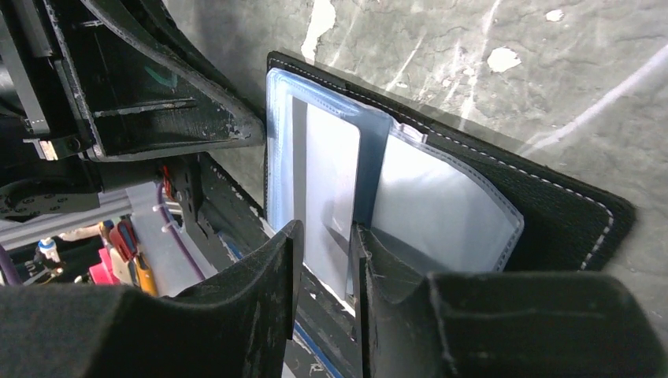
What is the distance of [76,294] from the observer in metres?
0.033

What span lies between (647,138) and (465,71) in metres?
0.049

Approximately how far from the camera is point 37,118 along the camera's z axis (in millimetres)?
156

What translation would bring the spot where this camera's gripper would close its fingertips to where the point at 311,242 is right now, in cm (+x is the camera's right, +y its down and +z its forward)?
(-0.9, 0.9, 2.6)

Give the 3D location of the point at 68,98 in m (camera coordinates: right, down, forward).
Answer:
(-0.128, -0.042, 0.158)

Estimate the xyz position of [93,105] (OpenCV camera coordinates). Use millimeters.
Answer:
(-117, -39, 160)

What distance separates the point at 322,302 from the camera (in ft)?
0.691

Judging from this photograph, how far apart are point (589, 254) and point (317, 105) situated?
4.20 inches

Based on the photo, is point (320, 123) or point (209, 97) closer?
point (320, 123)

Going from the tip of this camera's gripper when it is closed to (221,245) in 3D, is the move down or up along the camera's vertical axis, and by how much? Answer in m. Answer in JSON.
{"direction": "down", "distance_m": 0.033}

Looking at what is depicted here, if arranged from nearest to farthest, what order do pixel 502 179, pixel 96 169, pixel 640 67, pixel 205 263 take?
pixel 640 67, pixel 502 179, pixel 96 169, pixel 205 263

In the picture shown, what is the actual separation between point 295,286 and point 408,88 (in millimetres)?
84

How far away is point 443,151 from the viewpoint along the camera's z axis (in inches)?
4.51

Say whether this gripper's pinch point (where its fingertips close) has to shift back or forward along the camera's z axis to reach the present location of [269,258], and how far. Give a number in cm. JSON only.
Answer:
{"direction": "back", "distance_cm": 5.1}

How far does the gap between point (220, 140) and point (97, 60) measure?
0.066m

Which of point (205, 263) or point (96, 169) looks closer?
point (96, 169)

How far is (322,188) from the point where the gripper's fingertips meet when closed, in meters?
0.020

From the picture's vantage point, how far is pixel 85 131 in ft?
0.544

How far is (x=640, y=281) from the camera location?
0.086 metres

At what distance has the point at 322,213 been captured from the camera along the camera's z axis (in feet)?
0.529

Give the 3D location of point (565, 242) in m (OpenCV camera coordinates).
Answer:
(0.063, 0.015, 0.095)

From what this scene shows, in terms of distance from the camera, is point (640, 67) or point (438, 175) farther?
point (438, 175)

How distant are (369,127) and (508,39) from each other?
0.053 m

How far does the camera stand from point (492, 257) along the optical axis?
0.347 ft

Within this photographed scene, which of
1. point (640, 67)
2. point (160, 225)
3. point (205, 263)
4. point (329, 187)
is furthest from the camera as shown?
point (160, 225)

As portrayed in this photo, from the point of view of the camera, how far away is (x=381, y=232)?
14.1cm

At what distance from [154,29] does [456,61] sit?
0.152 meters
